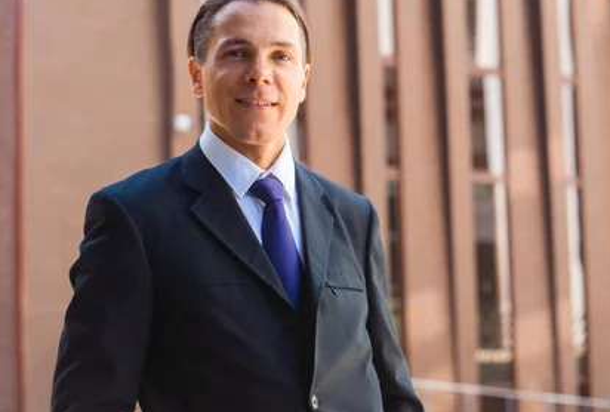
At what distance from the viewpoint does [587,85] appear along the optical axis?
31.6 ft

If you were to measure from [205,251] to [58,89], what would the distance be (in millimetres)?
6113

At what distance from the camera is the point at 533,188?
9.28 meters

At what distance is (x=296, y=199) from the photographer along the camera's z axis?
1.66m

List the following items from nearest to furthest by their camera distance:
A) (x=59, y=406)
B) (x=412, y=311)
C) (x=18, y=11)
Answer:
1. (x=59, y=406)
2. (x=18, y=11)
3. (x=412, y=311)

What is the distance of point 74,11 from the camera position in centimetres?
739

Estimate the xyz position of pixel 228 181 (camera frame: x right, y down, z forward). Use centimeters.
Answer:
(-12, -4, 159)

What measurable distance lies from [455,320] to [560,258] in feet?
4.05

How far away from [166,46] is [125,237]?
6395mm

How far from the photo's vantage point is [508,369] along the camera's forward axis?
29.4 feet

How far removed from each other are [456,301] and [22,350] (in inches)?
145

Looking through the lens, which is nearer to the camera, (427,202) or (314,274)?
(314,274)

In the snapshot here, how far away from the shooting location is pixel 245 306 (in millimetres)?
1480

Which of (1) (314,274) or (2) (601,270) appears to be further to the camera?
(2) (601,270)

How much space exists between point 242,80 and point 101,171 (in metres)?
6.07

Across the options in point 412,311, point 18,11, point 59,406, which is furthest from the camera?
point 412,311

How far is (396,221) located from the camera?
8.72 meters

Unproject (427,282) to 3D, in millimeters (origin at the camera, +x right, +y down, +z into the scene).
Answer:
(1053, 657, 8716)

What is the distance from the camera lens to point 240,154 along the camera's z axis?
1596 mm

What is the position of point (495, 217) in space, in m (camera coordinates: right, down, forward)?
(1.72, 0.10, 9.14)

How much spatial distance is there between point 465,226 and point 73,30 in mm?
3759

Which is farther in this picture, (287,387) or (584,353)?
(584,353)

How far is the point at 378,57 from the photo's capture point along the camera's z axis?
861 centimetres
